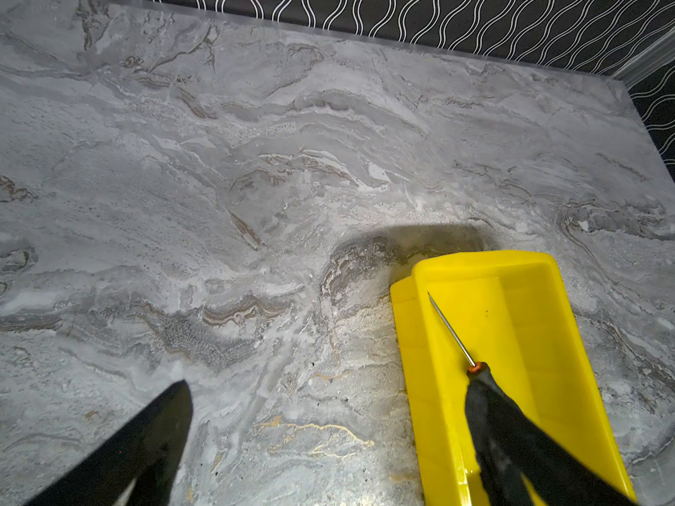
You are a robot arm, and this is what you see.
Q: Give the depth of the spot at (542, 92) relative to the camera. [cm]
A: Roughly 52.2 cm from the viewpoint.
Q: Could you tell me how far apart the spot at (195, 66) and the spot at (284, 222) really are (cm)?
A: Close to 22.2 cm.
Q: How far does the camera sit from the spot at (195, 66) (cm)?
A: I'd say 34.6 cm.
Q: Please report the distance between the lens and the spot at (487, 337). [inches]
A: The depth is 14.0 in.
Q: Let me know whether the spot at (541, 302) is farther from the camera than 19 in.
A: no
